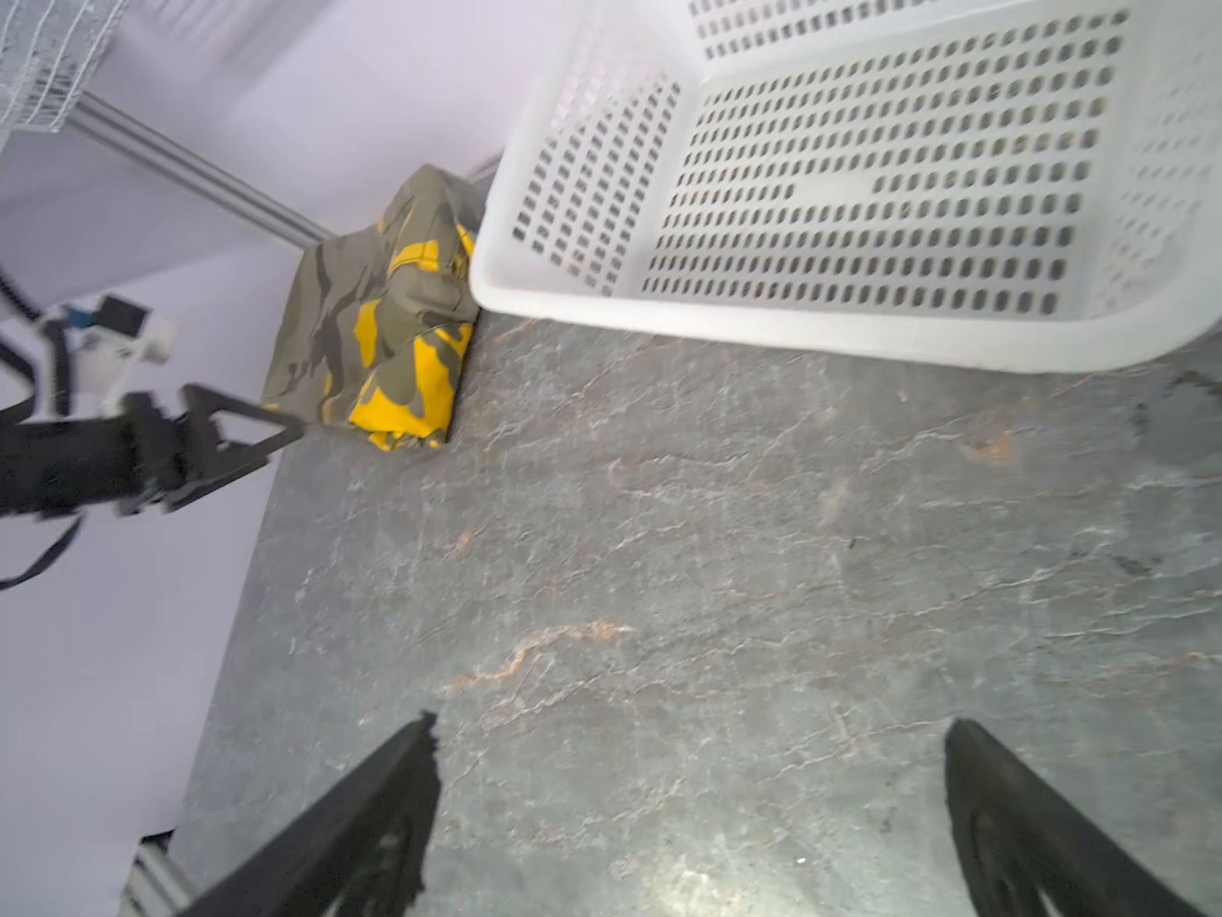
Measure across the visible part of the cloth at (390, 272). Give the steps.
Real size ≈ 23.4 cm
Edge pixels: (350, 429), (417, 171)
Size in pixels = √((417 − 350)² + (429 − 171)²) = 267 px
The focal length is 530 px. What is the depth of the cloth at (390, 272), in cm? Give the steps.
Depth = focal length × real size ÷ size in pixels = 530 × 23.4 ÷ 267 = 46.4 cm
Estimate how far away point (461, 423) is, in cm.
47.5
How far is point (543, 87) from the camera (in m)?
0.335
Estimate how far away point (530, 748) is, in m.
0.340
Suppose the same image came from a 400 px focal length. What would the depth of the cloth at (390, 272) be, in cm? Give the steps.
Depth = focal length × real size ÷ size in pixels = 400 × 23.4 ÷ 267 = 35.1 cm
